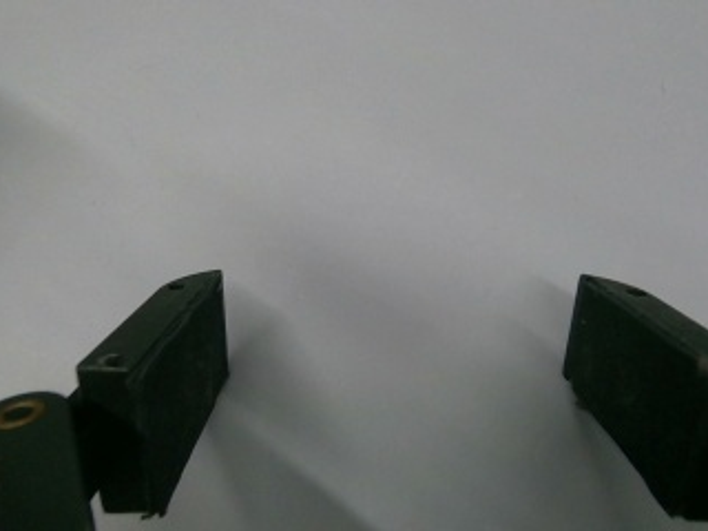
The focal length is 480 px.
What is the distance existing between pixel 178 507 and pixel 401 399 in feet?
0.16

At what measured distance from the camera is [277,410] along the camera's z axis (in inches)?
3.98

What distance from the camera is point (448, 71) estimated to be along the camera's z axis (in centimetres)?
15.2

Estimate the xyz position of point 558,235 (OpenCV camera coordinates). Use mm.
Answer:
(52, -8, 123)

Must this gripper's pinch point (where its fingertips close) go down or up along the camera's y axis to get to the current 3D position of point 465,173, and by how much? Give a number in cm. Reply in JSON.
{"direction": "up", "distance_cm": 3.2}

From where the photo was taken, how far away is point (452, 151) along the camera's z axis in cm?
13.6

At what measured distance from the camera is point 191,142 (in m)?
0.14

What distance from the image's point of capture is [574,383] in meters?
0.10

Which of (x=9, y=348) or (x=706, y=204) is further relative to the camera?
(x=706, y=204)

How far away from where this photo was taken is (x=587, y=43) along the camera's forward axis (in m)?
0.16

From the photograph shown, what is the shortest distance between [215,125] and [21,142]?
55mm

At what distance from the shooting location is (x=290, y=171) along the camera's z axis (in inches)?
5.17

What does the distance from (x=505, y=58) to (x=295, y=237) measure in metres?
0.09

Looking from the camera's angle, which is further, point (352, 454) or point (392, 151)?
point (392, 151)

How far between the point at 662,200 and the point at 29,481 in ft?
0.48

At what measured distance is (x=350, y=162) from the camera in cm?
13.3

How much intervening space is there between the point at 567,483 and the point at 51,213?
0.448ft

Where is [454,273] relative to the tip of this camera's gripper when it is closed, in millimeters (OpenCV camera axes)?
(17, -5, 5)

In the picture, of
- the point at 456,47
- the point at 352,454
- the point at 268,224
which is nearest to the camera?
the point at 352,454

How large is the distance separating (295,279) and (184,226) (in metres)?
0.03

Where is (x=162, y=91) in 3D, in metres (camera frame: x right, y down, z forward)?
(-0.058, -0.053, 0.145)

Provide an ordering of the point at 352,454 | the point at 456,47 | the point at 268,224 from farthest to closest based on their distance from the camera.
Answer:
the point at 456,47
the point at 268,224
the point at 352,454

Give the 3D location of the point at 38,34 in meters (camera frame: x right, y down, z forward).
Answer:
(-0.105, -0.077, 0.158)

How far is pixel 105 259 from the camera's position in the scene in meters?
0.12

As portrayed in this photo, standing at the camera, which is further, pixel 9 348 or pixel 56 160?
pixel 56 160

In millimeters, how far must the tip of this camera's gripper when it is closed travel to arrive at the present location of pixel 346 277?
11

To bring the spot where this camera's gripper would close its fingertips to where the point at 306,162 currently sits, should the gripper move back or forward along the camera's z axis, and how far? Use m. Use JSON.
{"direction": "forward", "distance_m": 0.020}
